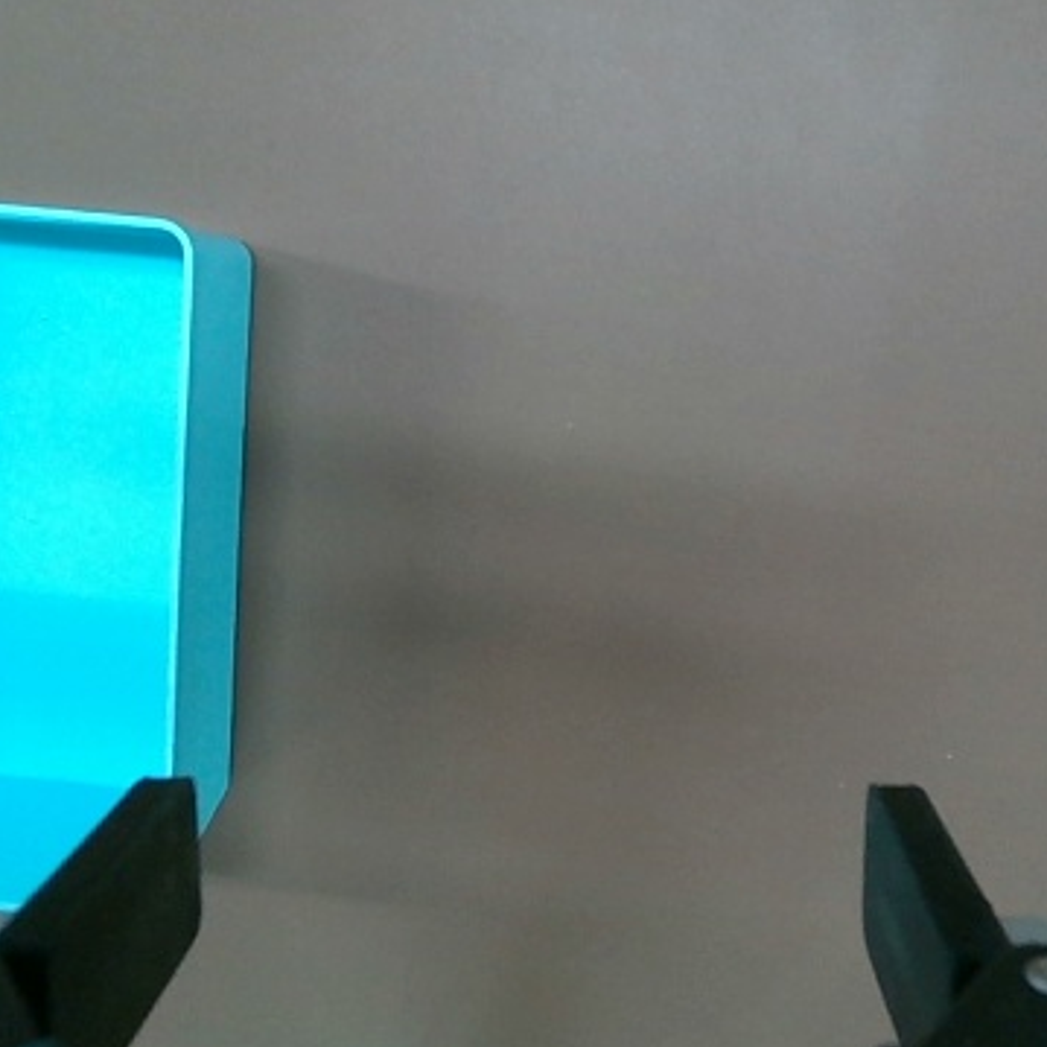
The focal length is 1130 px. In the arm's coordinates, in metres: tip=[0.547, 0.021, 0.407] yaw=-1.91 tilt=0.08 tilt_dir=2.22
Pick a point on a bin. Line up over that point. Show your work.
Bin: pixel (208, 543)
Where the gripper would land: (621, 376)
Offset right in the image ≈ -0.196 m
Offset up in the image ≈ -0.069 m
Image right, in the arm's axes = (cos(yaw), sin(yaw)) = (cos(-1.91), sin(-1.91)) = (-0.333, -0.943)
Image up, in the arm's axes = (-sin(yaw), cos(yaw)) = (0.943, -0.333)
Move = offset right × image right + offset up × image up = -0.196 × (-0.333, -0.943) + (-0.069) × (0.943, -0.333) = (0.000, 0.208) m
New position = tip + move = (0.547, 0.021) + (0.000, 0.208) = (0.547, 0.229) m
Length of the move = √(0.000² + 0.208²) = 0.208 m
Lined up before the move (within 0.02 m)? 0.208 ≥ 0.02, so no
